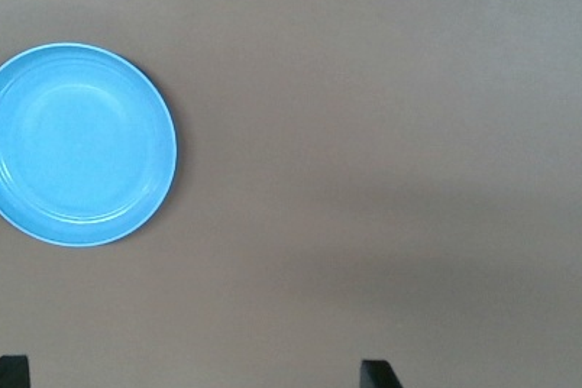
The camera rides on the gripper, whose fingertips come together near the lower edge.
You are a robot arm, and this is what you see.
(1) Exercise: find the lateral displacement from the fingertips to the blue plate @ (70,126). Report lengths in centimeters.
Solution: 14.9 left
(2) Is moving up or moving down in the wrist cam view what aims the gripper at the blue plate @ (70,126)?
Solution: up
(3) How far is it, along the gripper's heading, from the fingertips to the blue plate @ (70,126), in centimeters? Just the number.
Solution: 39.6
